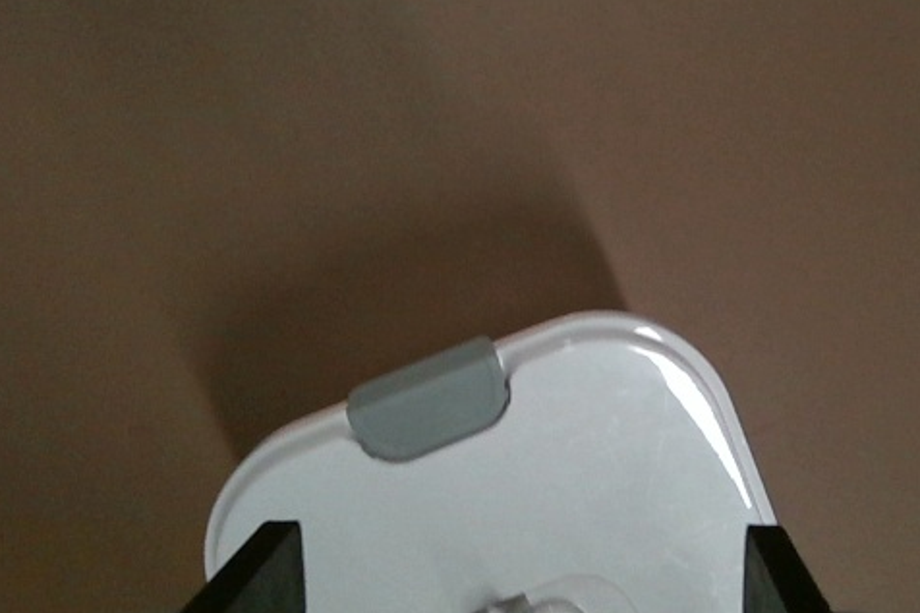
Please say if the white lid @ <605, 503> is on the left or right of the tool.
right
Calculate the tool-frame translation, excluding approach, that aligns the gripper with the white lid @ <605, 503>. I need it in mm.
right by 26, down by 49
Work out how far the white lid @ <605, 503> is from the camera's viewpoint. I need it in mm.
327
